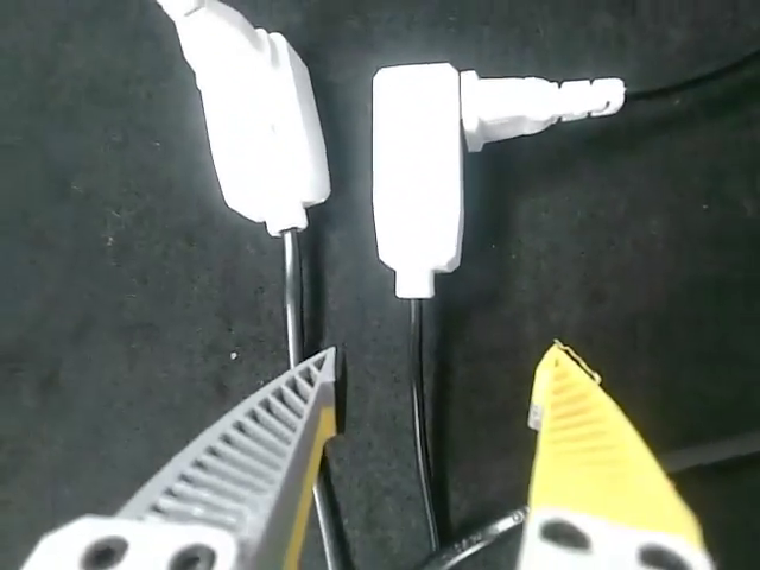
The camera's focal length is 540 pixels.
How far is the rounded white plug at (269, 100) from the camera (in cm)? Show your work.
Physical span ≈ 3.0 cm
Edge pixels: (206, 122), (311, 87)
Span in pixels = √((311 − 206)² + (122 − 87)²) = 111 px
Depth = focal length × physical span ÷ span in pixels = 540 × 3.0 ÷ 111 = 14.6 cm
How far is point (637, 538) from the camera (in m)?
0.074
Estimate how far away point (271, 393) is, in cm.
10.7
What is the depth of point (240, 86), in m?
0.137
